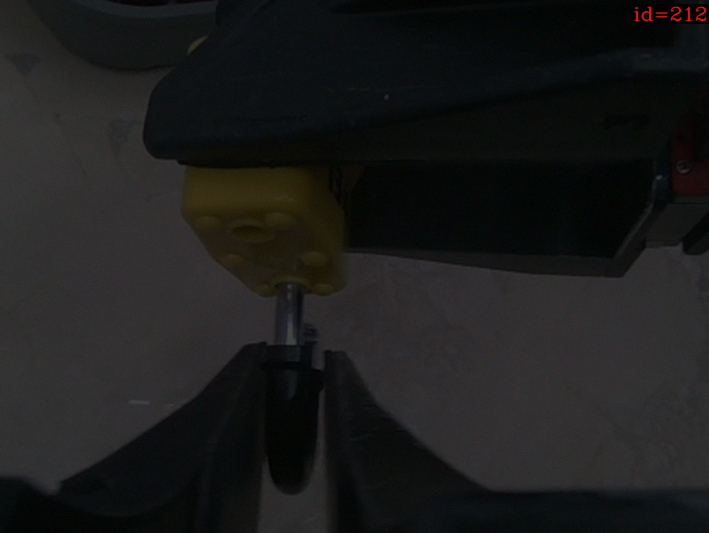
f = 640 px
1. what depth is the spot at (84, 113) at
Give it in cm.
Looking through the camera, the spot at (84, 113) is about 36.1 centimetres away.
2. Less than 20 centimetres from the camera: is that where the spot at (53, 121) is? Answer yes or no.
no
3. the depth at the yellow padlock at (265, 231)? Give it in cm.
From where the picture was taken, the yellow padlock at (265, 231) is about 11.1 centimetres away.
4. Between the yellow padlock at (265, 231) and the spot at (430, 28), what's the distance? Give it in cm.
Between the yellow padlock at (265, 231) and the spot at (430, 28), the distance is 4.3 centimetres.
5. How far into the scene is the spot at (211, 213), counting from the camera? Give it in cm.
The depth of the spot at (211, 213) is 10.5 centimetres.
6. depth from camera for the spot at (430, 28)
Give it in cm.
Seen from the camera, the spot at (430, 28) lies at a depth of 9.1 centimetres.
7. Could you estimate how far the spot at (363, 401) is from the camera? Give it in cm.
Relative to the camera, the spot at (363, 401) sits at a depth of 11.3 centimetres.
